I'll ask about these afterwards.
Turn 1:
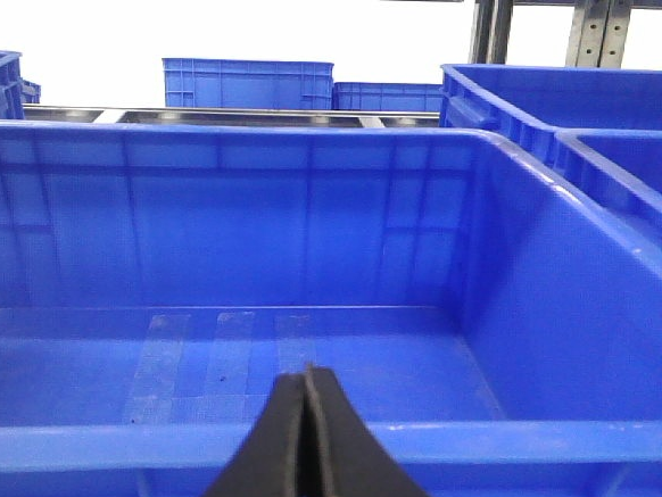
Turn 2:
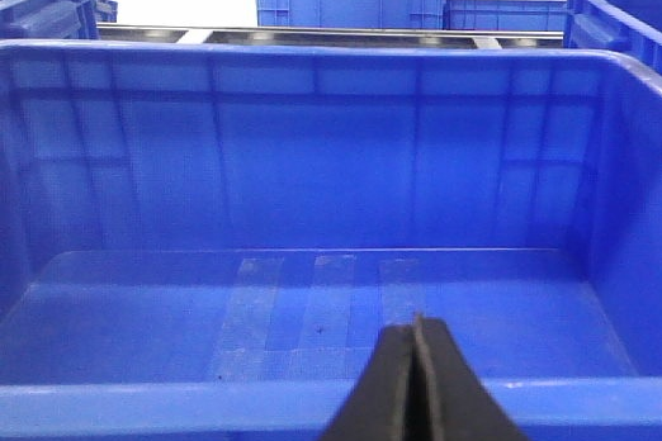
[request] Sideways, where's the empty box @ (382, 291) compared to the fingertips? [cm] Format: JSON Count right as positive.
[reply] {"right_cm": -1.6}
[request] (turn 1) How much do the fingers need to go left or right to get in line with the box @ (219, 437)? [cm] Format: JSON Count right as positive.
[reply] {"right_cm": -2.2}
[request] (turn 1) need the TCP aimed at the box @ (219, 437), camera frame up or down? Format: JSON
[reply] {"estimate": "down"}
